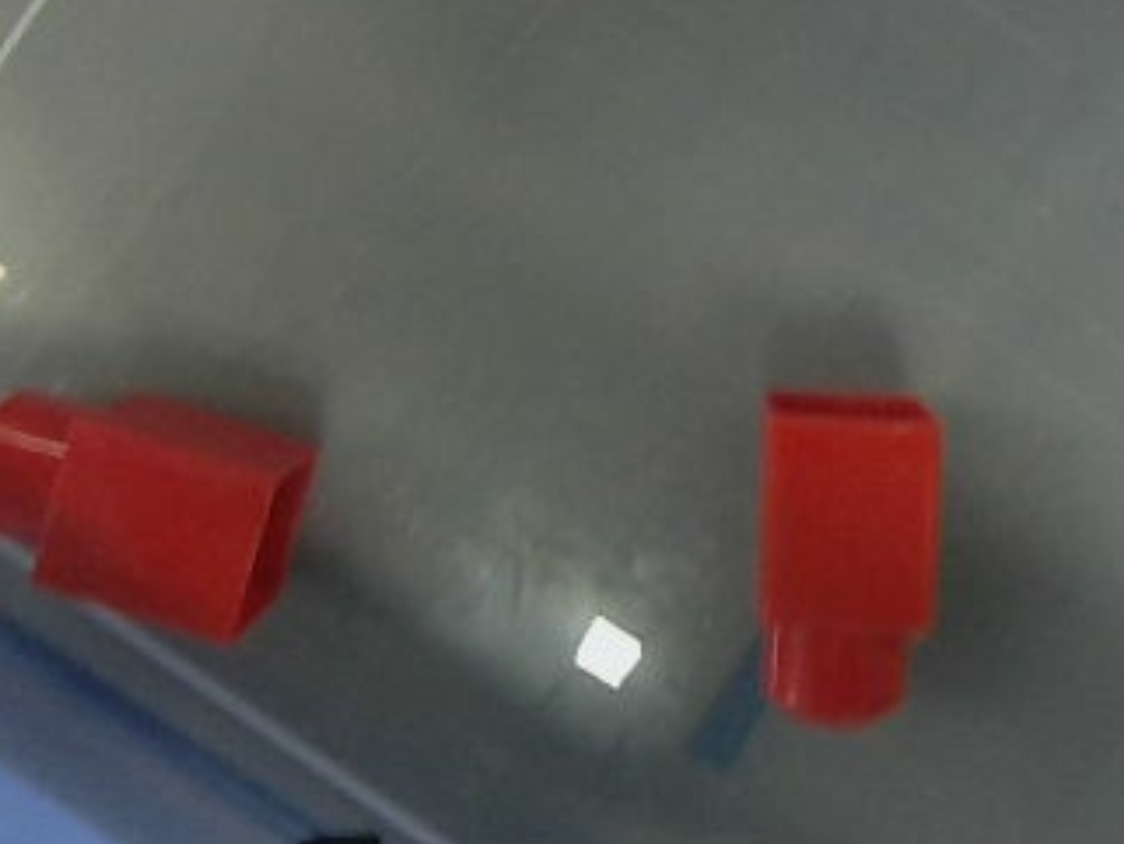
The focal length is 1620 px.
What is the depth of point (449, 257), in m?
0.311
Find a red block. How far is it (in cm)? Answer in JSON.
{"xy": [856, 464], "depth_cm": 28.7}
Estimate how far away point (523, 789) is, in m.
0.317
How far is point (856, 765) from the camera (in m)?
0.321
